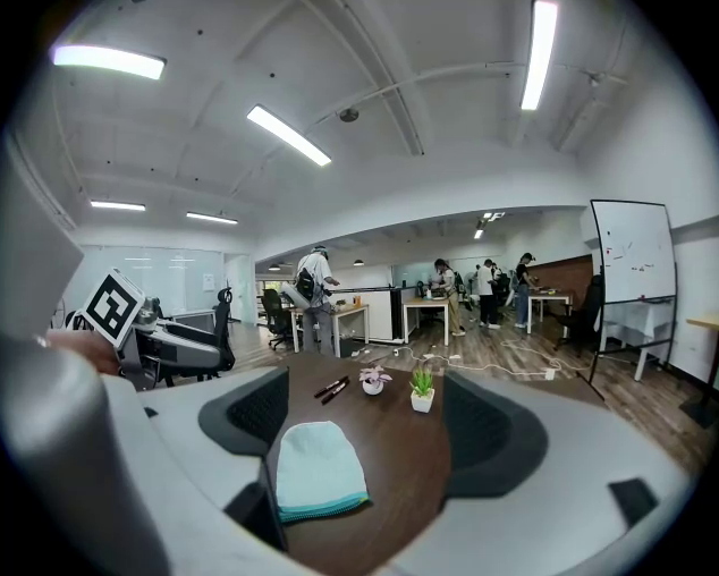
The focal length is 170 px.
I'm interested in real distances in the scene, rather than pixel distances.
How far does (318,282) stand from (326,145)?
2503 millimetres

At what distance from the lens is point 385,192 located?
112.95 inches

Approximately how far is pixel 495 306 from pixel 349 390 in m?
4.042

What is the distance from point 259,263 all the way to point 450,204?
5.934m

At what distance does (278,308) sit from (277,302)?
0.128 metres

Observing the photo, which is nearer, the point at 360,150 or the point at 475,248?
the point at 360,150

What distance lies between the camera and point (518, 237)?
396.3 cm

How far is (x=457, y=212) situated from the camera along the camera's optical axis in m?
2.294

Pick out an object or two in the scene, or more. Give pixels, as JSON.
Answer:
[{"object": "pouch", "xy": [316, 469]}]

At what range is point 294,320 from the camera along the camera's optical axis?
2783 millimetres

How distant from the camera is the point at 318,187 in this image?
3.641 meters

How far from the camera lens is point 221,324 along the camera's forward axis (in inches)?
58.94

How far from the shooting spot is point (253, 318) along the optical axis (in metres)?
5.216

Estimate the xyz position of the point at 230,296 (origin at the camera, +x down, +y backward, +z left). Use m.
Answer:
(0.093, -1.621, 1.404)

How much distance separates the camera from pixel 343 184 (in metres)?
3.298

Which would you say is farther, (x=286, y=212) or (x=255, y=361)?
(x=286, y=212)

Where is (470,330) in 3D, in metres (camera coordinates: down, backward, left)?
(0.909, -3.205, -2.348)

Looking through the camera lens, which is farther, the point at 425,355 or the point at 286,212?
the point at 286,212
